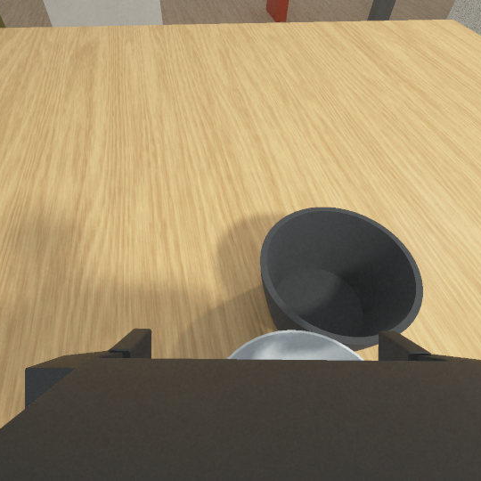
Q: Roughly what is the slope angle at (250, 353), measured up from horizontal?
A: 86 degrees
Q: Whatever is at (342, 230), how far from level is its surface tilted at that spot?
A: 79 degrees
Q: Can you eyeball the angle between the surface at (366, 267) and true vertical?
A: 13 degrees
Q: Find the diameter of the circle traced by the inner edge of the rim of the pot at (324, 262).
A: 0.101 metres
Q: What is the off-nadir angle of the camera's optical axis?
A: 38 degrees
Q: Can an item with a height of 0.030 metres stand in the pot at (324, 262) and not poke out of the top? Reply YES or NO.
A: YES
